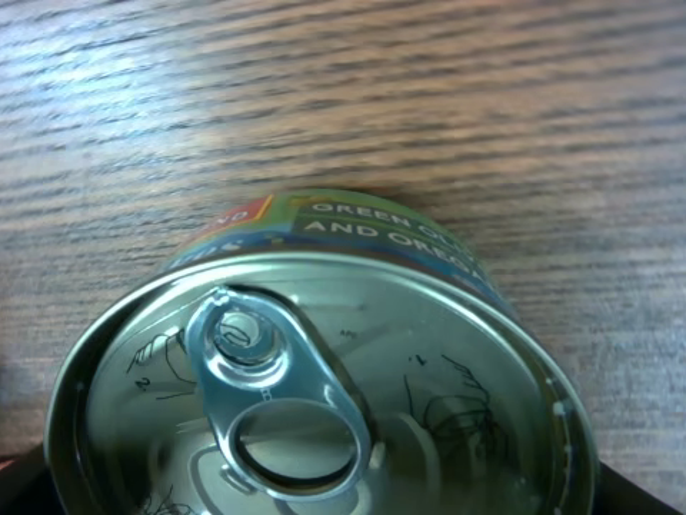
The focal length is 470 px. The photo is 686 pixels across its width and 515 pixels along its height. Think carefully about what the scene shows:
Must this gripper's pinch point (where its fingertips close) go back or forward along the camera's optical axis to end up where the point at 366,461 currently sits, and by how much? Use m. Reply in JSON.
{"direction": "back", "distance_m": 0.036}

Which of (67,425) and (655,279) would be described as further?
(655,279)

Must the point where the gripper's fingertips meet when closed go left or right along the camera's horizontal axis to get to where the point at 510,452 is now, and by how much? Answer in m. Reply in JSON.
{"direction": "right", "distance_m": 0.027}

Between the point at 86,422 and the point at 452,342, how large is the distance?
0.163 ft

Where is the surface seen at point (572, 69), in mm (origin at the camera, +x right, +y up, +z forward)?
(36, 30, 76)

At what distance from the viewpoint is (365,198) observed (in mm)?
78

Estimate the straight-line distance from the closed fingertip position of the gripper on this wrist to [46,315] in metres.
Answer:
0.066

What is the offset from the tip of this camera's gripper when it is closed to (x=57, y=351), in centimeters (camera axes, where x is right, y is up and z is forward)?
(-6.2, 1.2, 1.1)

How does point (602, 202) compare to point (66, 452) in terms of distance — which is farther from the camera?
point (602, 202)

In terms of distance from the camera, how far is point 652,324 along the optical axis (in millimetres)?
90

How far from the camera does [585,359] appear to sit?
9.4 centimetres

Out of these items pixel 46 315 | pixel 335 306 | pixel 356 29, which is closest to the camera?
pixel 335 306

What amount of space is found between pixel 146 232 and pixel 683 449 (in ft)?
0.391

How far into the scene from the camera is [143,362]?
5.8cm

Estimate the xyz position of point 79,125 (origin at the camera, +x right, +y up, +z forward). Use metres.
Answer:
(-0.051, 0.025, 0.085)

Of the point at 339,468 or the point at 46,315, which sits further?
the point at 46,315

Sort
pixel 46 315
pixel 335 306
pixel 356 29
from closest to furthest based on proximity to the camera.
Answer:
1. pixel 335 306
2. pixel 356 29
3. pixel 46 315

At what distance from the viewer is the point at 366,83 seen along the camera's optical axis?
79 millimetres

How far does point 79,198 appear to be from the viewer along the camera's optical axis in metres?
0.091

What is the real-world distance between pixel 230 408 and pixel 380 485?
2.2 centimetres

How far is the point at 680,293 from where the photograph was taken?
0.087 m

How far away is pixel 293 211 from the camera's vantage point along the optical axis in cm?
6.8

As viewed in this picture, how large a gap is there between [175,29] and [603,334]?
0.097 meters

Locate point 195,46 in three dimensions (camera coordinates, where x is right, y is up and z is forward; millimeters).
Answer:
(-26, 37, 79)

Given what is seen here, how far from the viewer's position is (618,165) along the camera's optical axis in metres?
0.080

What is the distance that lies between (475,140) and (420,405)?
1.82 inches
